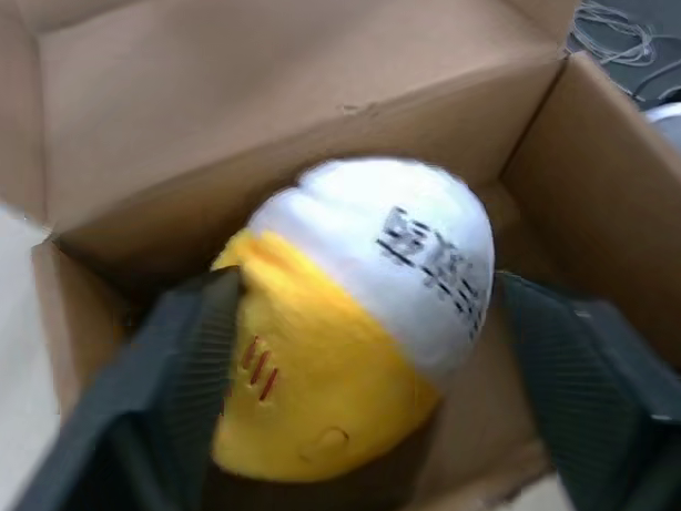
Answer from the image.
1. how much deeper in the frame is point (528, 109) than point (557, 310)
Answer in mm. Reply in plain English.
The depth of point (528, 109) minus the depth of point (557, 310) comes out to 66 mm.
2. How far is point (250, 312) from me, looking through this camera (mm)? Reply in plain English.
The distance between the camera and point (250, 312) comes out to 99 mm.
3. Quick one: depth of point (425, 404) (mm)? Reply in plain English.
Relative to the camera, point (425, 404) sits at a depth of 106 mm.
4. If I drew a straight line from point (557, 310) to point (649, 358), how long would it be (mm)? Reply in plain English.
The segment joining point (557, 310) and point (649, 358) has a length of 16 mm.
